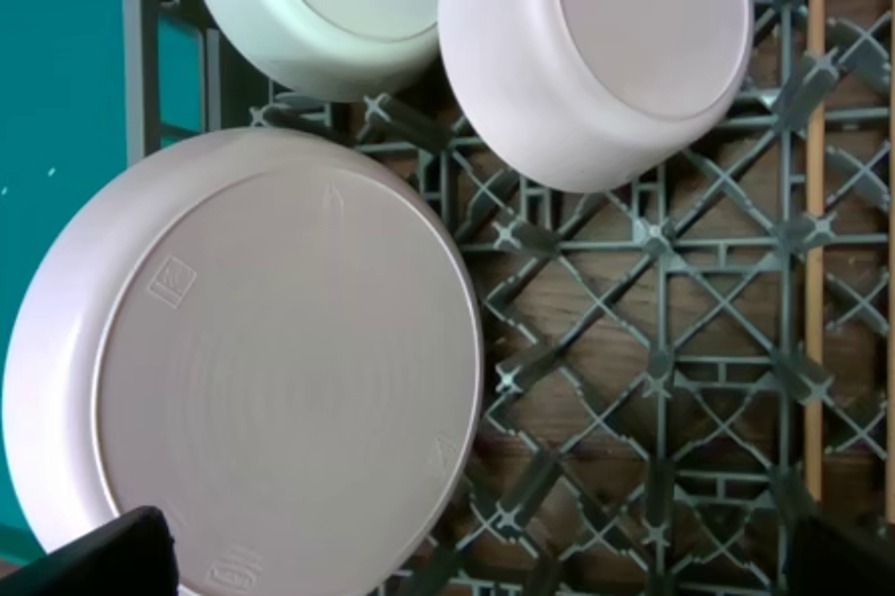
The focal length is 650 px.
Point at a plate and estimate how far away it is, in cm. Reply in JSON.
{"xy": [267, 370], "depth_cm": 21.5}
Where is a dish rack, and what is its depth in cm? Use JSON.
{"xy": [649, 350], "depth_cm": 30.4}
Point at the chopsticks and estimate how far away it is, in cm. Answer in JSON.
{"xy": [893, 249], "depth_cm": 26.3}
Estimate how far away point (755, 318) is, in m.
0.29
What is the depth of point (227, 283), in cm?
20.4
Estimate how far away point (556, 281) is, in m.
0.32
